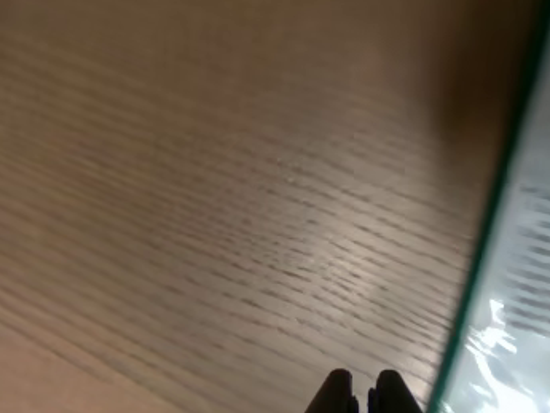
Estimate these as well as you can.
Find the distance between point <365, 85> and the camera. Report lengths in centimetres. Depth: 14.2cm.
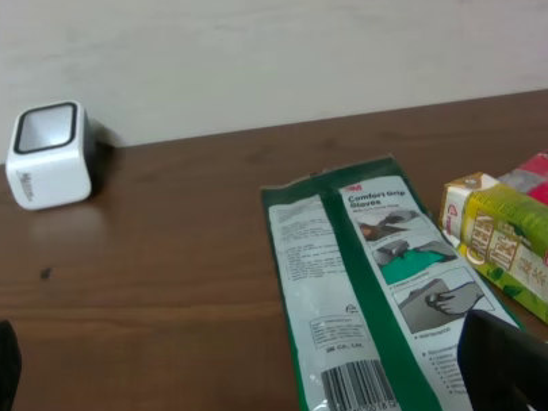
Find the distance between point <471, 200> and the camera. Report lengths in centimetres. Depth: 33.0cm.
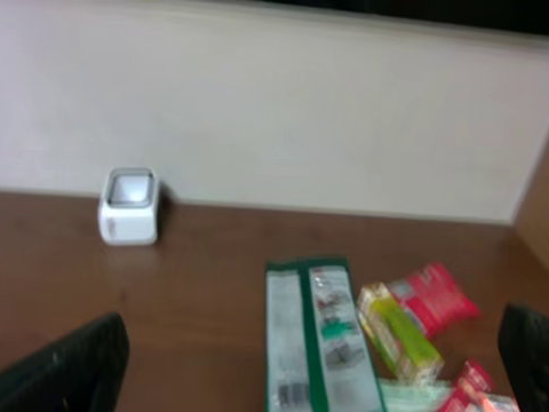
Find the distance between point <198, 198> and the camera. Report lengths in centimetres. Depth: 79.0cm.
